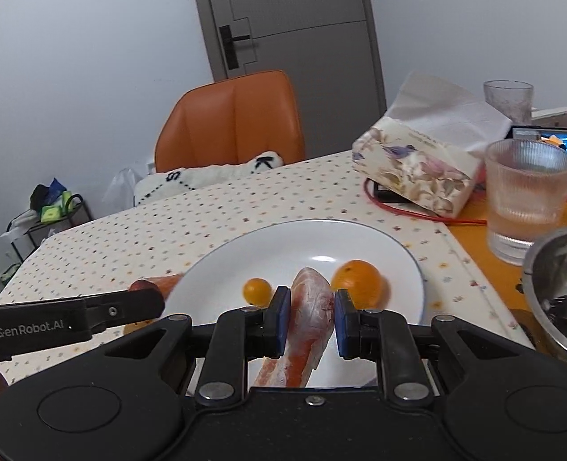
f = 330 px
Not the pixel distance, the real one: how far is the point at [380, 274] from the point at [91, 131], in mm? Just about 1927 mm.
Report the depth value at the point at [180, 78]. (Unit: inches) The depth is 62.0 in.
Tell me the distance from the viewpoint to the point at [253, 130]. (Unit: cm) It's 84.3 cm away.
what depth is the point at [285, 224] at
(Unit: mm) Estimated at 332 mm.
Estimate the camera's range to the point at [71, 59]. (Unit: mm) Somewhere near 1413 mm.
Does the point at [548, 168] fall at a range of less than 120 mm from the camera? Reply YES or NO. NO
